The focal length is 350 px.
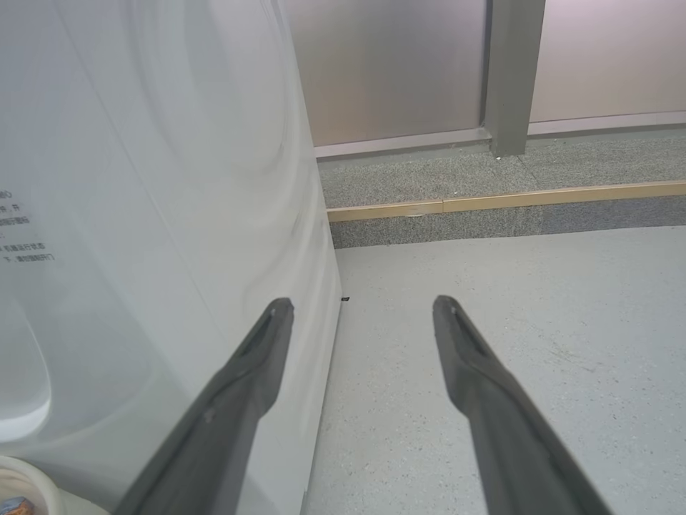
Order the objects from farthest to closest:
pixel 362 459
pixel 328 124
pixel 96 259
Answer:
pixel 328 124 > pixel 362 459 > pixel 96 259

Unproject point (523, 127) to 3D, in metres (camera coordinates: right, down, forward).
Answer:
(0.492, -0.355, 0.925)

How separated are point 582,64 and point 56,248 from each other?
1180 mm

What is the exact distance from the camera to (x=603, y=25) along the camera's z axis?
2.723ft

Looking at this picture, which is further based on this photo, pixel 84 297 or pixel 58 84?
pixel 84 297

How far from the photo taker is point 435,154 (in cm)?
101.7

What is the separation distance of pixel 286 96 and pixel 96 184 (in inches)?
12.67

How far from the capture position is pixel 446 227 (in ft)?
2.836

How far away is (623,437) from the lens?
0.448 m

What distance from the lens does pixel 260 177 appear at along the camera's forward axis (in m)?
0.357

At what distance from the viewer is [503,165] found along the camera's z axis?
934 millimetres

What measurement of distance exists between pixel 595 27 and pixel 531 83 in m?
0.220

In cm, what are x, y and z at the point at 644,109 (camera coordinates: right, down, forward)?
(86.8, -42.6, 93.3)

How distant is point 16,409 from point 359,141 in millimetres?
943

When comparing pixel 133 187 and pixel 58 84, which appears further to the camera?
pixel 133 187

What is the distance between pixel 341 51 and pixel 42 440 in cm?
96.1

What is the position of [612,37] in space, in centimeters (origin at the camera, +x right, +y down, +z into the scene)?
(70.0, -57.3, 84.2)

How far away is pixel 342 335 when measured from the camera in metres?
0.681

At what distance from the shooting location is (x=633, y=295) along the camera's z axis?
2.122 feet

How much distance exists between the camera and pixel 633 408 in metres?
0.476

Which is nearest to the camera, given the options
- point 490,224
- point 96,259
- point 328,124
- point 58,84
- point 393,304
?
point 58,84

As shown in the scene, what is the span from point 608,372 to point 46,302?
0.693 m

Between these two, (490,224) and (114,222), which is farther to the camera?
(490,224)
